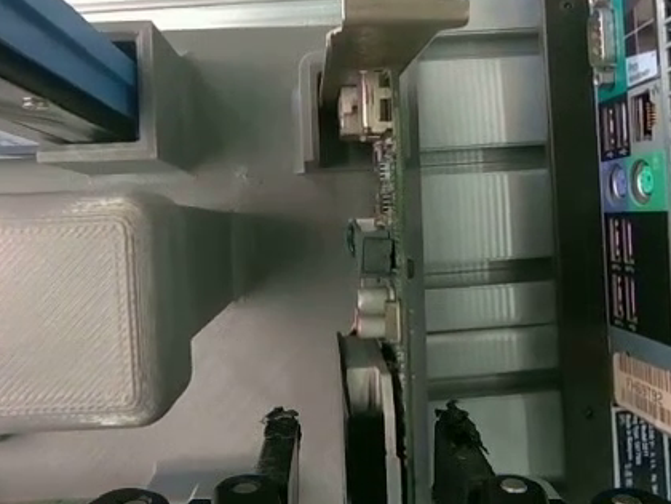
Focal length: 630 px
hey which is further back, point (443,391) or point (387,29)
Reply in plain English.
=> In terms of distance to the camera, between point (443,391) and point (387,29) the larger belongs to point (443,391).
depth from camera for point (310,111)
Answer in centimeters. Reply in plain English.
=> The camera's distance to point (310,111) comes out to 17.8 cm.
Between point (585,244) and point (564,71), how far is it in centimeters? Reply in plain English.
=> Measured in 3D, the distance from point (564,71) to point (585,244) is 5.6 cm.
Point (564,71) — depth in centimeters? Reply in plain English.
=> The picture puts point (564,71) at a depth of 19.9 cm.
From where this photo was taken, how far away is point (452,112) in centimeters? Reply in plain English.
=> Point (452,112) lies at roughly 21.8 cm from the camera.
